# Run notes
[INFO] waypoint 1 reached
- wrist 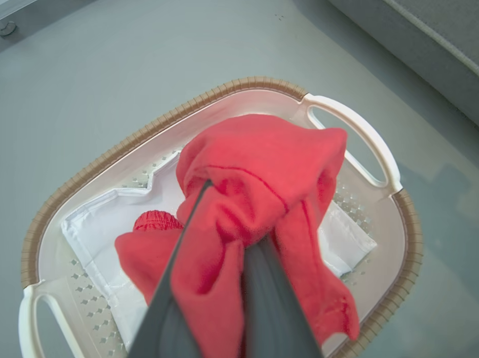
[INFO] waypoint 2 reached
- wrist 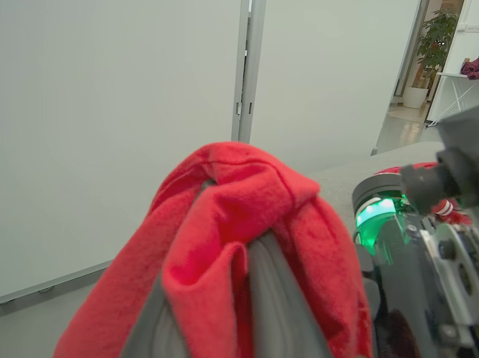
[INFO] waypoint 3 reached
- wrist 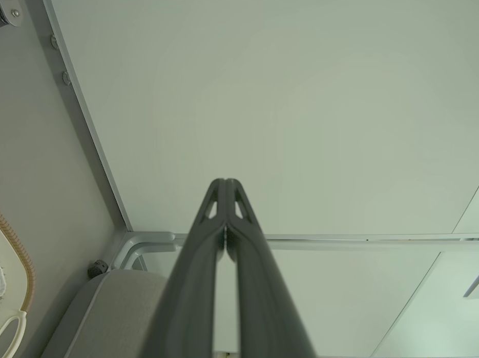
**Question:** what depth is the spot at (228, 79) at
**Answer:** 602 mm

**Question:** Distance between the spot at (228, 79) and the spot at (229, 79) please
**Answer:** 5 mm

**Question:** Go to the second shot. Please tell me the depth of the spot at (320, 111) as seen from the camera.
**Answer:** 1028 mm

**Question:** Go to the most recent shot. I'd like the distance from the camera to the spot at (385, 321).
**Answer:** 1213 mm

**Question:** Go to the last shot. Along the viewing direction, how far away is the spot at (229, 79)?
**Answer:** 604 mm

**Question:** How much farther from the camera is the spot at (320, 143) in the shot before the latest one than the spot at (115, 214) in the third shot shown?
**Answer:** 174 mm

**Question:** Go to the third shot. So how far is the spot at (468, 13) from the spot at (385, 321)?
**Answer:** 1247 mm

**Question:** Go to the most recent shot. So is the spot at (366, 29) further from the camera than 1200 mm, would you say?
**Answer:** no

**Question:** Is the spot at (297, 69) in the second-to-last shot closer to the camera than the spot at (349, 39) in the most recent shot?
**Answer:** no

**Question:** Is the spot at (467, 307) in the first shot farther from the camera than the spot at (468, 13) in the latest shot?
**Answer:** no

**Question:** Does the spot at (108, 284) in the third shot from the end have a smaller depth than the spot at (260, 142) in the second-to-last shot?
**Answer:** yes

